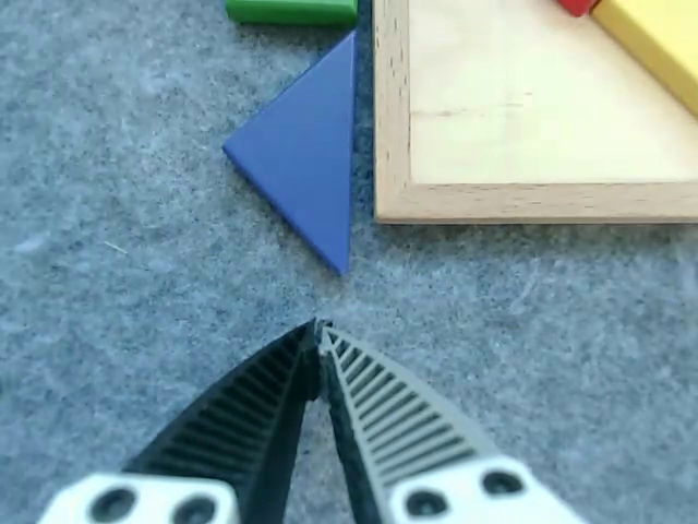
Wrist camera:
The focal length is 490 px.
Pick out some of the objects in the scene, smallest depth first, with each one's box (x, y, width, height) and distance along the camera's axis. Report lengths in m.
blue triangle block: [224, 32, 132, 242]; 0.127 m
yellow block: [592, 0, 106, 116]; 0.130 m
wooden tray: [374, 0, 324, 223]; 0.136 m

